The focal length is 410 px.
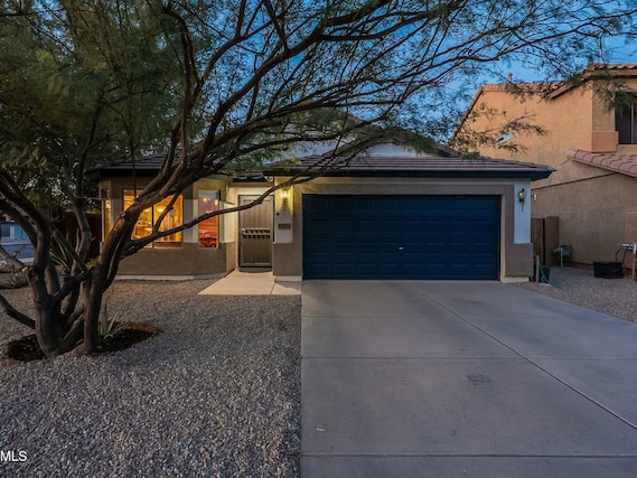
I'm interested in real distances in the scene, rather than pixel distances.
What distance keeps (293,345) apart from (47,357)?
3045 mm

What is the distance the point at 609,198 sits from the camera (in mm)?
13327

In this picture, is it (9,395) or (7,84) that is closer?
(9,395)

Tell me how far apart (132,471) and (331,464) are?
1369 mm

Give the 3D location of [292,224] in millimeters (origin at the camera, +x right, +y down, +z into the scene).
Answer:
(-718, -402, 11185)

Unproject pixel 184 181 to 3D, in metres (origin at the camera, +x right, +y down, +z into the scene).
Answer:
(-1.61, -0.68, 4.80)

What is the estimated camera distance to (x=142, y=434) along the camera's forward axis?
10.4 ft

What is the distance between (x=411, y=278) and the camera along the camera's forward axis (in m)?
11.3

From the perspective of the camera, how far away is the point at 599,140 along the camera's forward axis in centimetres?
1461

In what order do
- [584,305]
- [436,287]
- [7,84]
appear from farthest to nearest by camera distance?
[436,287] > [584,305] > [7,84]

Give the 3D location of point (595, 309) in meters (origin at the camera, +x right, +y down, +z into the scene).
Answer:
(5.32, 1.36, 8.01)

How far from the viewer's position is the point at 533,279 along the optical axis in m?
11.3

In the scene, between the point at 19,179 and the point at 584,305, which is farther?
the point at 584,305

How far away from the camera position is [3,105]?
5148 millimetres

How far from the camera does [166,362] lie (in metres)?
4.80

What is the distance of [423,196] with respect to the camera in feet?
37.4

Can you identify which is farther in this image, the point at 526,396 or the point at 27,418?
the point at 526,396

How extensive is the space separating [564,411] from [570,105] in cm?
1535

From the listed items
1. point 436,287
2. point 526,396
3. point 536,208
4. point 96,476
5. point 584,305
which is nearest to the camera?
point 96,476

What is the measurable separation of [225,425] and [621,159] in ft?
49.4

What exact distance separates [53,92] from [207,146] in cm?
174

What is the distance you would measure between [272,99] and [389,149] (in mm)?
7456

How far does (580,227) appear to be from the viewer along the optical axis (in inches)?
574
